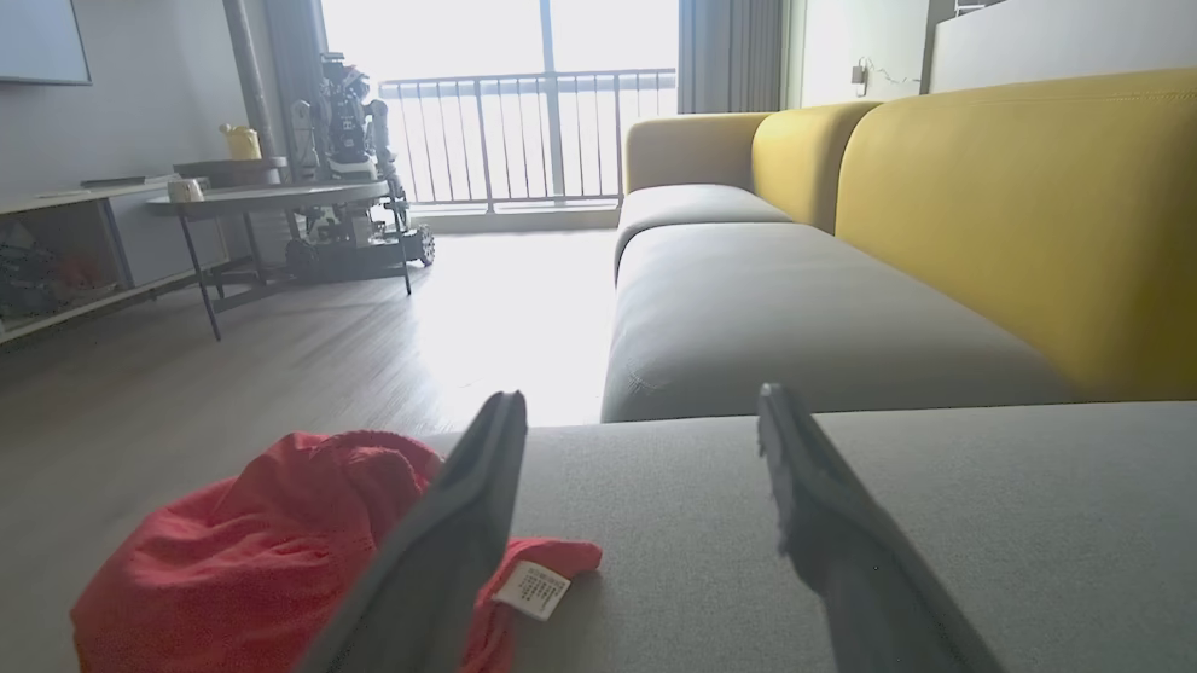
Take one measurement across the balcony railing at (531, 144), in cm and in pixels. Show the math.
Actual size: about 81.0 cm
Endpoints: (529, 75), (534, 201)
Size in the image = sqrt((534 - 529)^2 + (201 - 75)^2) = 126 px
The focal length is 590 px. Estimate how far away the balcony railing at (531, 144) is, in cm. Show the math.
Distance from the camera = focal length * actual size / size in the image = 590 * 81.0 / 126 = 379.3 cm
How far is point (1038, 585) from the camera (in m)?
0.313
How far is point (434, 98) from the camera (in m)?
3.896
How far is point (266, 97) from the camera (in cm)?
316.6
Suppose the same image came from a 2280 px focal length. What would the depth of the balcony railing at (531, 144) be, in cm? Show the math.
Distance from the camera = focal length * actual size / size in the image = 2280 * 81.0 / 126 = 1465.7 cm
